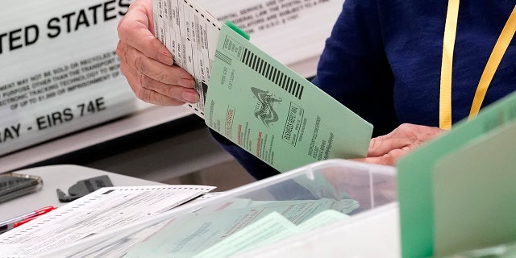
hey which is further back, the green ballot paper near 277,110 or the black object on desk near 84,188 black object on desk
Give the 3D distance separating the green ballot paper near 277,110 and the black object on desk near 84,188. Measure in meters. 0.6
Quick question, how long is the black object on desk near 84,188 in meters? 0.1
From end to end, how long is the green ballot paper near 277,110 in meters? 0.2
